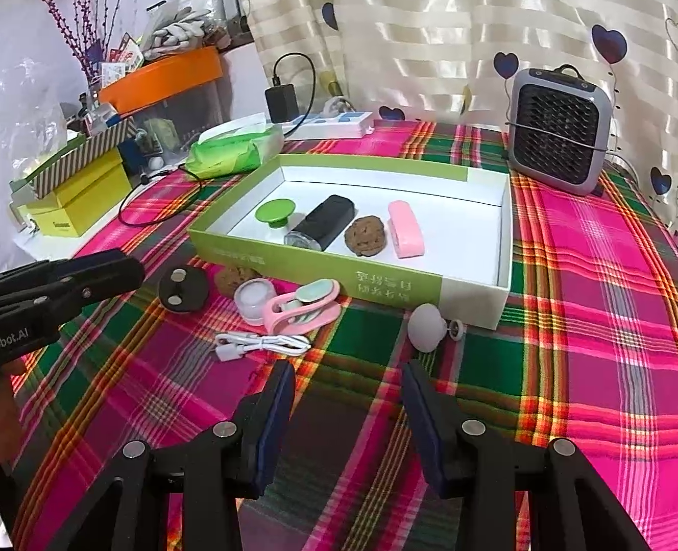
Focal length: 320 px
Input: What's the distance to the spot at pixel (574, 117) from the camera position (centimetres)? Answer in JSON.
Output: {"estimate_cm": 22.3}
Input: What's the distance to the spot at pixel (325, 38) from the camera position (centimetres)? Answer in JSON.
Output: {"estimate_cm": 43.7}
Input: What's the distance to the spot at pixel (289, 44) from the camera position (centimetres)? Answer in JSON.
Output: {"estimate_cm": 45.4}
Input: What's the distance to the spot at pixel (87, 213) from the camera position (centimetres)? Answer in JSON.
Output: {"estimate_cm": 39.6}
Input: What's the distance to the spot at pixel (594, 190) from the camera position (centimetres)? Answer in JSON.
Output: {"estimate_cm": 27.3}
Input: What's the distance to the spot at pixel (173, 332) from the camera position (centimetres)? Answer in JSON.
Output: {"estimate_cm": 20.5}
